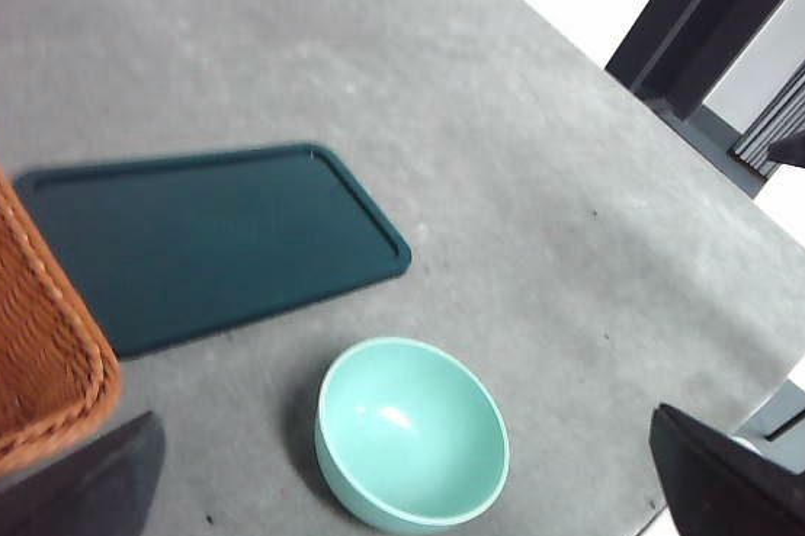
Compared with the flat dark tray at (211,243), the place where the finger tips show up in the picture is lower.
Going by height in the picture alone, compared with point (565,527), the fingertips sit higher.
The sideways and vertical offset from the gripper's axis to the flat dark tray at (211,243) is 146 mm left and 81 mm down.
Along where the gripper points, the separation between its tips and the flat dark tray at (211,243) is 353 mm.
